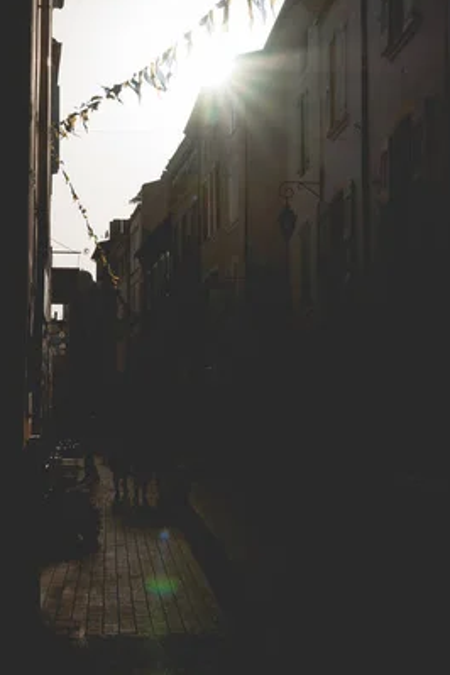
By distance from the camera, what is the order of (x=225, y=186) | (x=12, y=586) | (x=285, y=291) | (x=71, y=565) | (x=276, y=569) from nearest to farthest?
(x=12, y=586), (x=276, y=569), (x=71, y=565), (x=285, y=291), (x=225, y=186)

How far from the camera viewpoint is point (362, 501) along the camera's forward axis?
14560 millimetres

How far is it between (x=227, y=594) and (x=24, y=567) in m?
2.77

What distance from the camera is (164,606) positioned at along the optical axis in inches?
408

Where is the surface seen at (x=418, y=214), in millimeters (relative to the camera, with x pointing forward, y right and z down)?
(12609, 2273, -1452)

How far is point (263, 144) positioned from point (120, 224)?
1795 inches

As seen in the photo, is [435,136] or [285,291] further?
[285,291]

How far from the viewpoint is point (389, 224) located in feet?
46.0

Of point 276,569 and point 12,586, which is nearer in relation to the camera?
point 12,586

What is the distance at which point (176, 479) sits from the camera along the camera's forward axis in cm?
1906

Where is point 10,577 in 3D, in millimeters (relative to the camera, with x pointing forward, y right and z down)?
(8350, -1663, 1864)

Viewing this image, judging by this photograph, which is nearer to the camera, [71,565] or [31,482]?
[31,482]

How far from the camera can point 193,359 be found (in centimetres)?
3457

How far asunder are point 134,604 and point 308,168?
478 inches

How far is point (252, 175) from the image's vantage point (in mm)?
25901

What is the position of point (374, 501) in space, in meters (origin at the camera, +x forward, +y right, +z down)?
(14.21, 1.96, 2.15)

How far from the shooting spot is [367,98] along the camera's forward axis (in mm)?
15373

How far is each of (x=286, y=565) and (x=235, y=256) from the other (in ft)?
56.0

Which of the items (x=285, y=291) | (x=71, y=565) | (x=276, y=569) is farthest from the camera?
(x=285, y=291)

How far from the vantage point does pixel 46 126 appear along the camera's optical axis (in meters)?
16.0

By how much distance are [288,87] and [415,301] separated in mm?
11659

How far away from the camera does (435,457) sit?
12426 mm

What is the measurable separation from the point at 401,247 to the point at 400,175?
1.02 m
